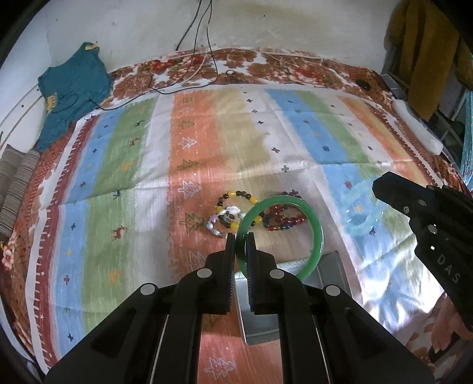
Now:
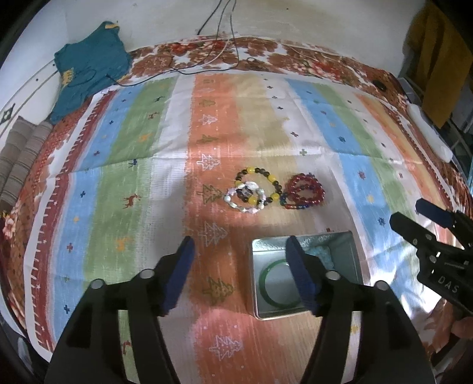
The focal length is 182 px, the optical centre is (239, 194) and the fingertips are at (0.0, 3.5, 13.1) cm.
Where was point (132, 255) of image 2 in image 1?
[124, 288]
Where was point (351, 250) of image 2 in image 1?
[338, 268]
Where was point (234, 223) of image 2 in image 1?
[218, 251]
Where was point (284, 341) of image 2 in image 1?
[275, 360]
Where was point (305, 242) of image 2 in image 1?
[292, 264]
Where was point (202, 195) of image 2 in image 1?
[185, 225]
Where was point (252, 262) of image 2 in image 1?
[235, 288]
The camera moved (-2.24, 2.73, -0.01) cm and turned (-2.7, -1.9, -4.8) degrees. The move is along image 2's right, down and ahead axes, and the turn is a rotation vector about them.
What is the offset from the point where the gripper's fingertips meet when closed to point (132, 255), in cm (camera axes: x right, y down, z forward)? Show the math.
Match in image 1: (124, 288)
Lens distortion: too large to triangulate
Depth by eye ~ 22.3 cm
Right of the camera ~ -15.7 cm
Down from the camera ~ 8.9 cm
From the fingertips = (right, down, depth) - fingertips = (-15.7, 8.9, 22.3) - (0.0, 3.5, 13.1) = (-15.7, 5.4, 9.2) cm
Between the fingers? no
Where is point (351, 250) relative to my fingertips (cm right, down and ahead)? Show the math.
Match in image 1: (338, 268)
Lens distortion: too large to triangulate
Depth by eye ~ 20.1 cm
Right of the camera ~ 14.8 cm
Down from the camera ~ 7.5 cm
From the fingertips = (right, down, depth) - fingertips = (14.8, 7.5, 20.1) - (0.0, 3.5, 13.1) = (14.8, 4.0, 7.0) cm
Between the fingers? no
